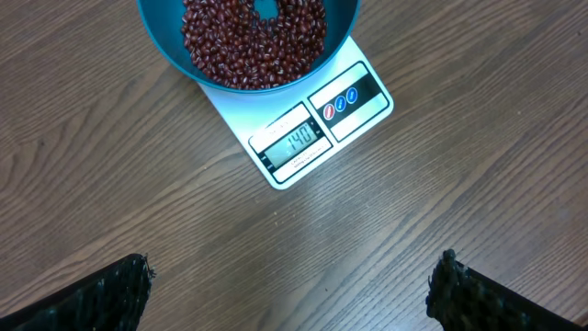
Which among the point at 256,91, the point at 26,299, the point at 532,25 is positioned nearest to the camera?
the point at 256,91

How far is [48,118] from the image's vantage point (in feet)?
1.036

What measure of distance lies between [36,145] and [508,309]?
0.412m

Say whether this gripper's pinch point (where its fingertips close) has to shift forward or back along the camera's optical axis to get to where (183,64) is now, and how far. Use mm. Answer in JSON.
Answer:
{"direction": "forward", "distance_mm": 139}

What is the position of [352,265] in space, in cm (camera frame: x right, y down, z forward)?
(6.0, 10.5, 31.6)

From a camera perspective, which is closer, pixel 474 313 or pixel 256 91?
pixel 474 313

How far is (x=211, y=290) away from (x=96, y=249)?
129mm

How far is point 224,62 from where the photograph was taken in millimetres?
259

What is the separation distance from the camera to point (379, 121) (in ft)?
1.054

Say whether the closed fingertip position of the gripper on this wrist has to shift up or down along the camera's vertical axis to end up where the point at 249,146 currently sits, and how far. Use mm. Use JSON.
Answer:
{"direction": "up", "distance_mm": 53}

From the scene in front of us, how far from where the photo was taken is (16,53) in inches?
12.51

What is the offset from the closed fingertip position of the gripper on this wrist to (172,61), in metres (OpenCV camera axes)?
(-0.088, -0.110, 0.120)

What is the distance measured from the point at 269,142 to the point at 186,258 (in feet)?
0.496

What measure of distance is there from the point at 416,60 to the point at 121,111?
324 millimetres

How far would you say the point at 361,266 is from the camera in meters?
0.316

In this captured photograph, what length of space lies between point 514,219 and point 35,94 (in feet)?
1.753

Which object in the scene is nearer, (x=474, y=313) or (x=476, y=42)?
(x=474, y=313)

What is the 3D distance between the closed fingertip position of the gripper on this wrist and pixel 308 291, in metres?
0.240

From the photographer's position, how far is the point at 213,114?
1.046ft

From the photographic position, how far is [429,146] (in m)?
0.322

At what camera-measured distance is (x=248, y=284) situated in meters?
0.313

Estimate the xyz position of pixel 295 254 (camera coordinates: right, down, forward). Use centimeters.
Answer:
(0.0, 9.2, 31.5)

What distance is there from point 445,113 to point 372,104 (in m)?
0.086

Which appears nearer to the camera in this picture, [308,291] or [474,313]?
[474,313]

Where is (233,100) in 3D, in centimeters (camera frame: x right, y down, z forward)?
(-6.1, -6.5, 29.7)

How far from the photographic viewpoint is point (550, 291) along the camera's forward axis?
319 mm

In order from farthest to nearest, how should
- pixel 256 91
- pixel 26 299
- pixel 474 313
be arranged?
pixel 26 299 → pixel 256 91 → pixel 474 313
